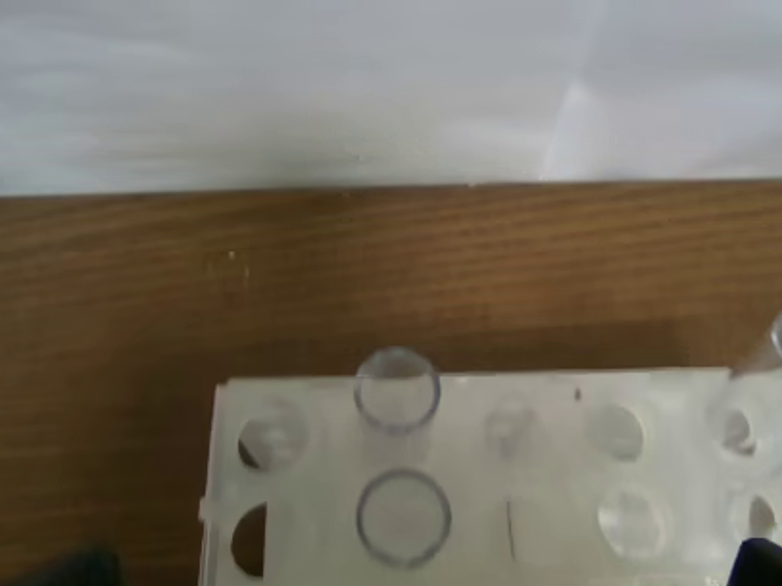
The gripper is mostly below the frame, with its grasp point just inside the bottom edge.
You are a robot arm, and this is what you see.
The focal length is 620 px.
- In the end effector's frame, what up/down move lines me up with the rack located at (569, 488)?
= down 2.5 cm
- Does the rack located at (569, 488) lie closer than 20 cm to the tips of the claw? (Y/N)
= Y
